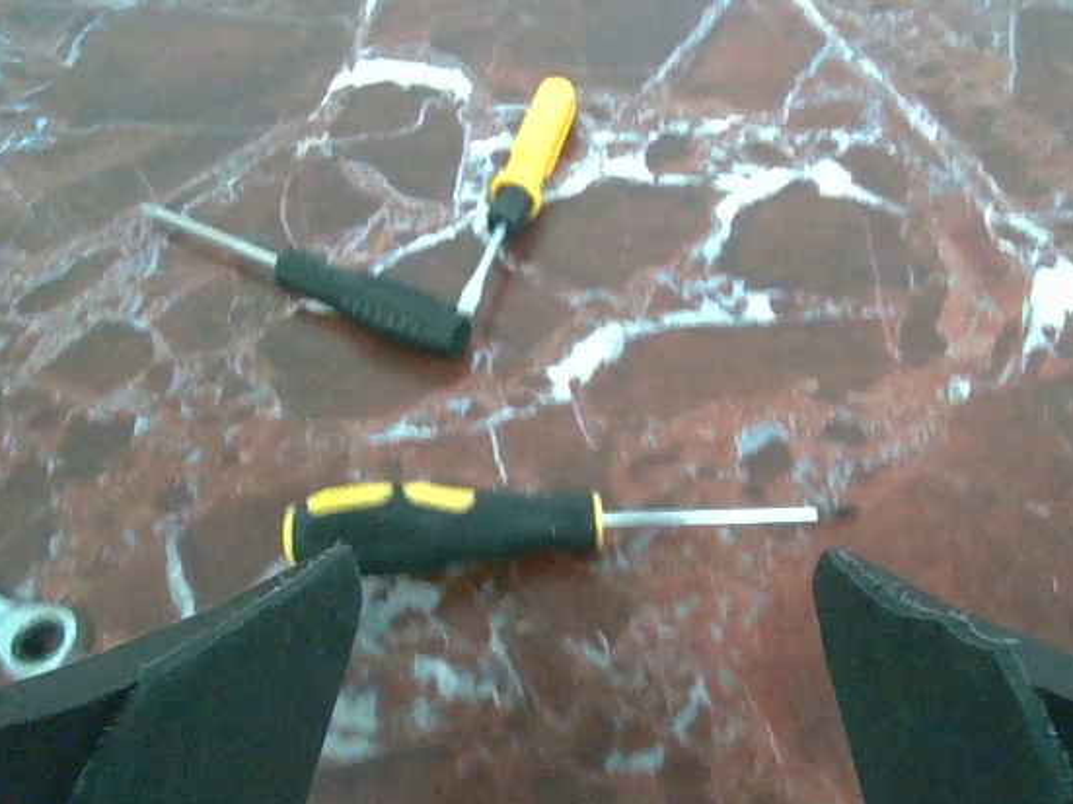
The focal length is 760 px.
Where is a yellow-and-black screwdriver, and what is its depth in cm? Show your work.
Location: (419, 526)
Edges: (282, 531), (855, 511)
Size in the image = √((855 - 282)² + (531 - 511)²) = 573 px
True size ≈ 15.9 cm
Distance = focal length × true size / size in the image = 760 × 15.9 / 573 = 21.1 cm
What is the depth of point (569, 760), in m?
0.188
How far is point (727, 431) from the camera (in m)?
0.238
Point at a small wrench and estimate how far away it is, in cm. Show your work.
Location: (37, 637)
Edges: (7, 669), (27, 604)
Size in the image = √((27 - 7)² + (669 - 604)²) = 68 px
True size ≈ 1.7 cm
Distance = focal length × true size / size in the image = 760 × 1.7 / 68 = 19.0 cm
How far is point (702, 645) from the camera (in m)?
0.202
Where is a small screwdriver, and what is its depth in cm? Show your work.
Location: (544, 127)
Edges: (491, 189), (540, 207)
Size in the image = √((540 - 491)² + (207 - 189)²) = 52 px
True size ≈ 1.9 cm
Distance = focal length × true size / size in the image = 760 × 1.9 / 52 = 27.8 cm
